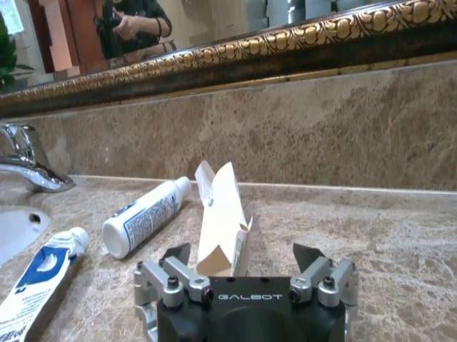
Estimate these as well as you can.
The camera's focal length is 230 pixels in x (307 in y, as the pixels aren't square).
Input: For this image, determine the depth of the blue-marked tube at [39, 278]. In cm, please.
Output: It's roughly 22.3 cm from the lens.
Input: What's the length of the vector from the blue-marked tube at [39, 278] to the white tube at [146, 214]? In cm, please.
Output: Around 11.1 cm, point to point.
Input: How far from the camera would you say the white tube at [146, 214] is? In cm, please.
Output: About 28.9 cm.
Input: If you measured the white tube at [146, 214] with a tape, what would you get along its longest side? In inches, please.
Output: About 5.4 in, I think.
